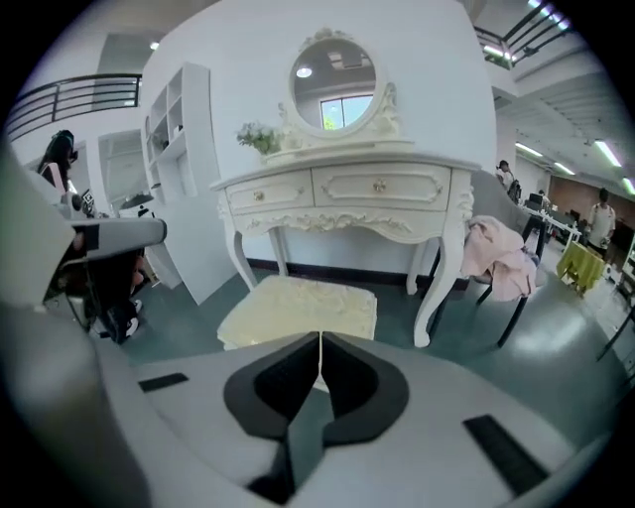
**Question:** what depth is the spot at pixel (x=378, y=171) at
**Answer:** 35.0 cm

**Question:** Estimate how far from the lens the spot at pixel (x=393, y=342) is.
**Answer:** 65.0 cm

**Question:** How far is the spot at pixel (x=394, y=326) from where the picture was taken?
**Answer:** 72.1 cm

**Question:** Is the spot at pixel (x=294, y=163) less than 20 cm away from where the picture was taken? Yes or no?
**Answer:** no

**Question:** I'd like the distance from the camera to the spot at pixel (x=409, y=129).
**Answer:** 52.0 cm

**Question:** I'm trying to figure out if the spot at pixel (x=261, y=168) or the spot at pixel (x=188, y=325) is closer to the camera. Which?
**Answer:** the spot at pixel (x=261, y=168)

**Question:** What's the as-the-crow-flies distance from the spot at pixel (x=294, y=163) to the spot at pixel (x=409, y=129)?
**Answer:** 61.1 cm

